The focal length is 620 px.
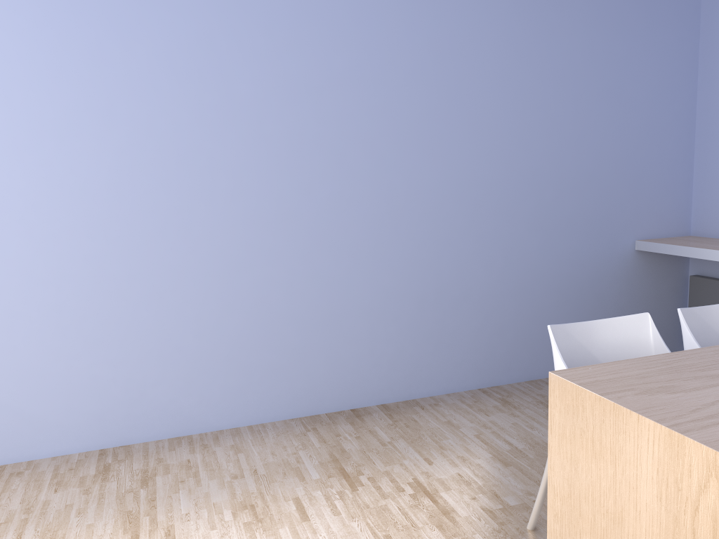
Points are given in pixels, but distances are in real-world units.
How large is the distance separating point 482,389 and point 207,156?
2.11m

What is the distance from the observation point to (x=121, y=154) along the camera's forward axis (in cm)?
301

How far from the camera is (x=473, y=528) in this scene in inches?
92.3

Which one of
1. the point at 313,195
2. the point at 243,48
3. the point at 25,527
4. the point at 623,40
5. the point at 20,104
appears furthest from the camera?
the point at 623,40

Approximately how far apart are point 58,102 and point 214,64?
0.74m

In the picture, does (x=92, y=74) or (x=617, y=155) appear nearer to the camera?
(x=92, y=74)

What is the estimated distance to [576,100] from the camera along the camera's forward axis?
378cm

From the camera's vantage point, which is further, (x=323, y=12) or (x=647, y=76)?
(x=647, y=76)

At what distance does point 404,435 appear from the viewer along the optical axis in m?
3.19

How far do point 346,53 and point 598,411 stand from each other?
2.32m

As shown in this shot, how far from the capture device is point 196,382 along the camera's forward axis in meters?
3.27

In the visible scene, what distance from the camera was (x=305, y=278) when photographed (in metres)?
3.38

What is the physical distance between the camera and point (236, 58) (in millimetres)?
3115

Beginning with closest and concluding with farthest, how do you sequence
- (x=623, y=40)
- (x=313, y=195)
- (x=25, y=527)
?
(x=25, y=527) < (x=313, y=195) < (x=623, y=40)

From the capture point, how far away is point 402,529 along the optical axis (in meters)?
2.35

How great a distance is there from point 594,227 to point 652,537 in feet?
8.83

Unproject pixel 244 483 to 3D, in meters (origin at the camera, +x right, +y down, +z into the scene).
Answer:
(-0.51, 0.95, 2.75)

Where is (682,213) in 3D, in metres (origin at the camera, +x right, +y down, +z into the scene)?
(2.16, -0.38, 4.16)

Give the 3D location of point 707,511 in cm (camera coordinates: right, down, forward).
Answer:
(77, 54, 138)

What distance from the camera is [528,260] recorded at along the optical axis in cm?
382

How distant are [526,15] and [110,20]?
2.26 meters

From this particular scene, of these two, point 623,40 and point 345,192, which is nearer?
point 345,192

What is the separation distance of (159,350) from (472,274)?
1822mm
